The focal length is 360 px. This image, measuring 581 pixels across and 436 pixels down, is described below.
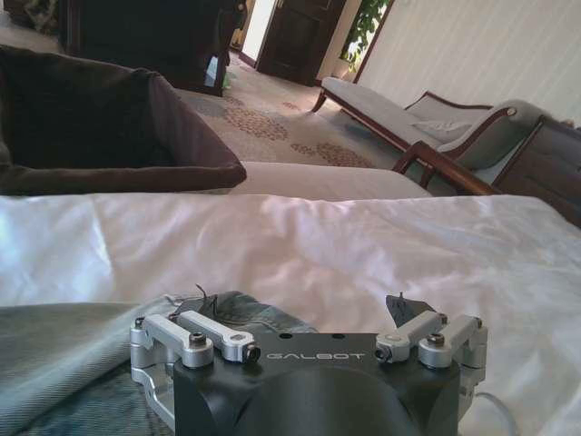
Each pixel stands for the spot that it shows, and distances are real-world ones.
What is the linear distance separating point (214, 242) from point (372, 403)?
0.340 metres

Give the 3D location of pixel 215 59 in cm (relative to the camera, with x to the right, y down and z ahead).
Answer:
(-55.6, -126.9, 277.5)

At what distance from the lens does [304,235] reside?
0.515 metres

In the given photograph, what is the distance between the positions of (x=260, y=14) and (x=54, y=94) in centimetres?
372.8

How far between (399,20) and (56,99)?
11.733ft

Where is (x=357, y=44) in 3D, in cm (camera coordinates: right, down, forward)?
(94.5, -234.1, 466.4)

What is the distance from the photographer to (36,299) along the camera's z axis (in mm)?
298

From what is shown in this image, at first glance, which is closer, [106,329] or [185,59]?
[106,329]

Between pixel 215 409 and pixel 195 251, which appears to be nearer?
pixel 215 409

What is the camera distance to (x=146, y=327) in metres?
0.142

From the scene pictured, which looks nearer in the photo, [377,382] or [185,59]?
[377,382]

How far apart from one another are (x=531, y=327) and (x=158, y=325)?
585mm

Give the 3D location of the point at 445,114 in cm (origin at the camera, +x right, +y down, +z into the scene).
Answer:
(135.8, -89.8, 299.3)

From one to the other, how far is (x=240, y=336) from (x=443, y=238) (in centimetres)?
65.0

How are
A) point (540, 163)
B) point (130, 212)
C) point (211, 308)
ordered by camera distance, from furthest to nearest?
1. point (540, 163)
2. point (130, 212)
3. point (211, 308)

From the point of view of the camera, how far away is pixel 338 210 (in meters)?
0.597

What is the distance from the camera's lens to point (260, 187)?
1.003m

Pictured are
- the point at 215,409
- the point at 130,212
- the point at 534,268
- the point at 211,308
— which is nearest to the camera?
the point at 215,409

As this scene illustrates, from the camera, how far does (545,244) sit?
888 mm

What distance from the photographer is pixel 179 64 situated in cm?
257.9

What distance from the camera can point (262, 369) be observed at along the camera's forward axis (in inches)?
4.42

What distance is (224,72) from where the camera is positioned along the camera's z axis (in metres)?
2.802

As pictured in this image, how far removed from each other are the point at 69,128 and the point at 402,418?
779 mm
